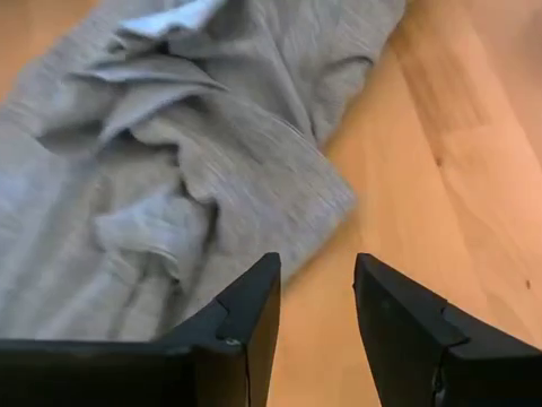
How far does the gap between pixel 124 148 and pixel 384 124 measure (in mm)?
150

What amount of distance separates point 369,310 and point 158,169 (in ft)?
0.505

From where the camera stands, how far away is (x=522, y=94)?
194 mm

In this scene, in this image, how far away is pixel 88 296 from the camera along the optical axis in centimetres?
18.7

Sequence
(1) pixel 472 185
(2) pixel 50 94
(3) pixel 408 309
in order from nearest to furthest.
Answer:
(3) pixel 408 309 → (1) pixel 472 185 → (2) pixel 50 94

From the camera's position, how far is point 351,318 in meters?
0.173

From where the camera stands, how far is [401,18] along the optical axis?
0.220m

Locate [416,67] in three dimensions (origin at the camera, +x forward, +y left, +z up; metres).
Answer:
(0.209, -0.083, 0.078)

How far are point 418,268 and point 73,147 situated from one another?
208mm

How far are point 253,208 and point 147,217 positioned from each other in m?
0.055

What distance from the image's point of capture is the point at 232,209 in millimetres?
183

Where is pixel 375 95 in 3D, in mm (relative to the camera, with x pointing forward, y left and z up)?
(207, -59, 61)

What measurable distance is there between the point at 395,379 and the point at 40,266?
0.202m

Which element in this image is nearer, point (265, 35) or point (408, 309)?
point (408, 309)

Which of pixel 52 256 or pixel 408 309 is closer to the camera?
pixel 408 309

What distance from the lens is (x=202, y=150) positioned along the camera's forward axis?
0.192 metres

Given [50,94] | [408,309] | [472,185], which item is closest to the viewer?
[408,309]

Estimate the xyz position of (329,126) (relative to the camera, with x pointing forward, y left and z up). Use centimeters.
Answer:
(19.8, -3.1, 4.2)

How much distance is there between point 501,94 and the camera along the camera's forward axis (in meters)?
0.196

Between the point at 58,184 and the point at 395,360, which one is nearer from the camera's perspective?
the point at 395,360

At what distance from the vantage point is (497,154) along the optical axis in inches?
7.34

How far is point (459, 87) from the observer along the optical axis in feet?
0.659

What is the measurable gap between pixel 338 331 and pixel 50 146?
20.0 centimetres
